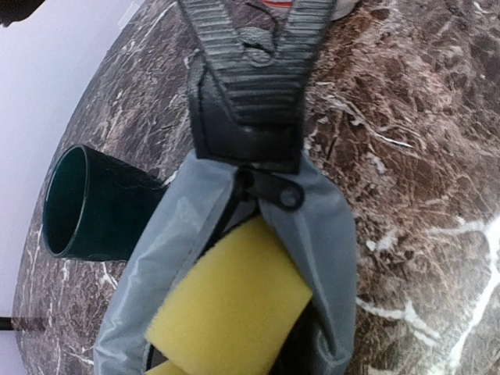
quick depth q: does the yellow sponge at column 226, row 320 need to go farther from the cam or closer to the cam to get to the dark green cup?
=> farther
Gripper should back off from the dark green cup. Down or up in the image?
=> down
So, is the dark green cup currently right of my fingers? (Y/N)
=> N
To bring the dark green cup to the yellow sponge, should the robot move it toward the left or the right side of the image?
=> right
